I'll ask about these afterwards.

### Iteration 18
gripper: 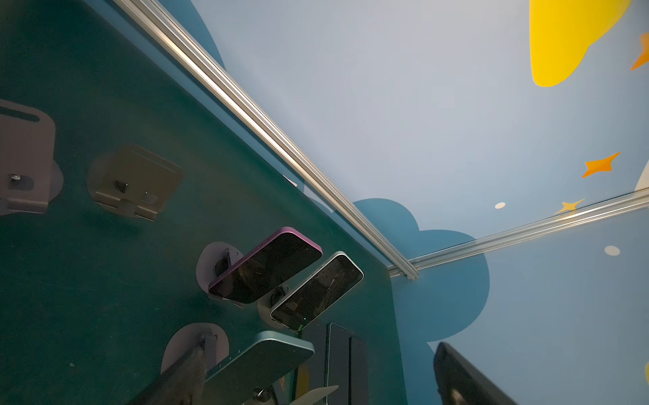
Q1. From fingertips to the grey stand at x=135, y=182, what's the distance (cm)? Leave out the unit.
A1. 25.4


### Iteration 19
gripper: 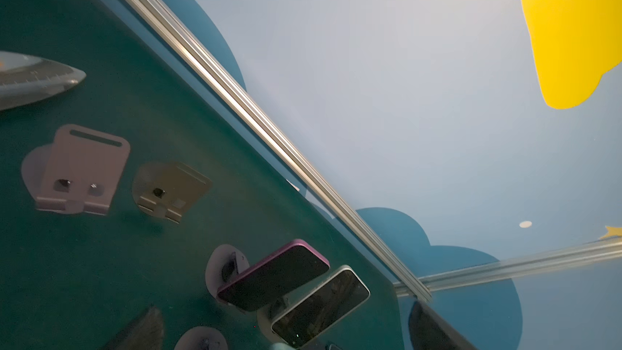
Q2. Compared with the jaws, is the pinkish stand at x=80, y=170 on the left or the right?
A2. left

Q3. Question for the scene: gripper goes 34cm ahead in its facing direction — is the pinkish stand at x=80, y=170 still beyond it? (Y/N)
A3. N

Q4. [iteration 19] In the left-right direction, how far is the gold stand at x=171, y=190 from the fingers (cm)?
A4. left: 13.7


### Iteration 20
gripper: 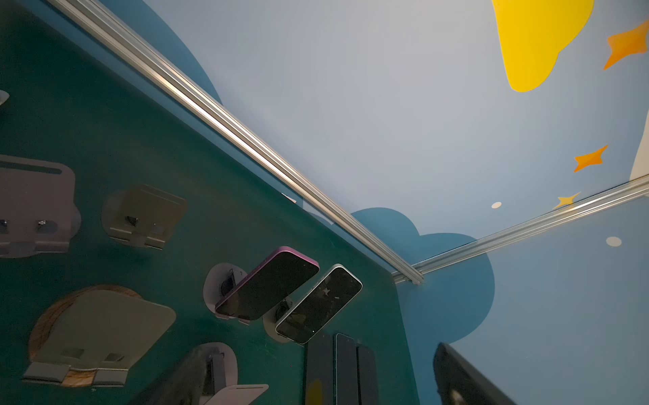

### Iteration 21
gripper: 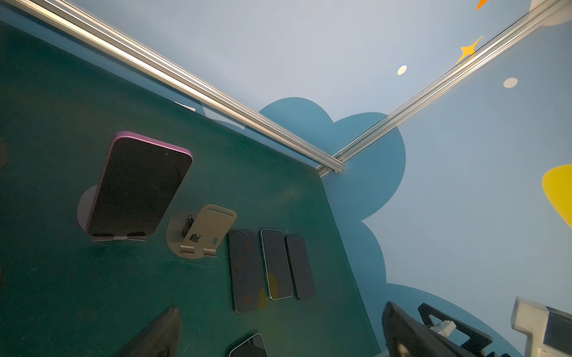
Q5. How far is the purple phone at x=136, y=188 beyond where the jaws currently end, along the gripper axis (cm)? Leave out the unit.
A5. 13.3

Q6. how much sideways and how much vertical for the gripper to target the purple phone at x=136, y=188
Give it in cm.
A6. left: 15.1, up: 0.2

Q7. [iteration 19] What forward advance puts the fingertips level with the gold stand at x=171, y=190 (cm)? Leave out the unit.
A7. 20.1

